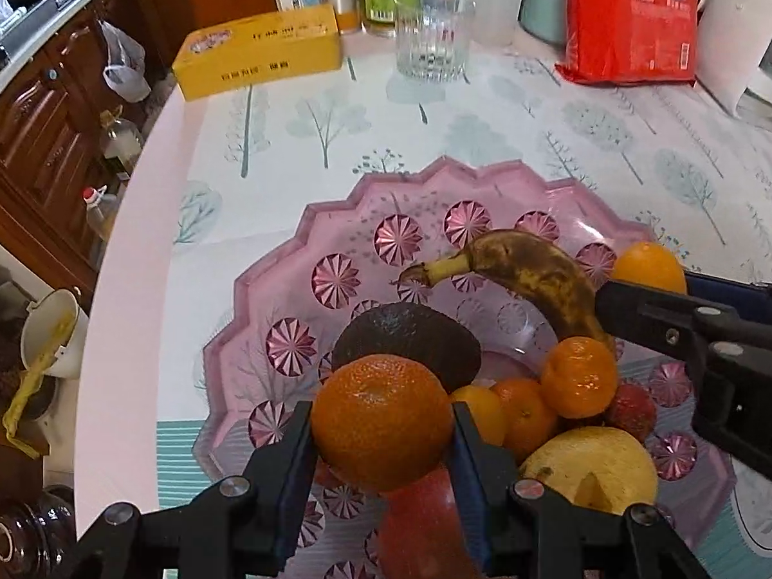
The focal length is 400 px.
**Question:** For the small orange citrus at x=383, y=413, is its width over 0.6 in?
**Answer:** Yes

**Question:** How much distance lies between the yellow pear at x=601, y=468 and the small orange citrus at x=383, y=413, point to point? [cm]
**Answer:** I get 11.1 cm.

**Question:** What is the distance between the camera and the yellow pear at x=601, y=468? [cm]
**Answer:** That's 14.2 cm.

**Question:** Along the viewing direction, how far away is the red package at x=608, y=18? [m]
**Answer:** That's 0.289 m.

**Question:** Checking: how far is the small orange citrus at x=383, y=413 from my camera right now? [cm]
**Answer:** About 10.2 cm from the camera.

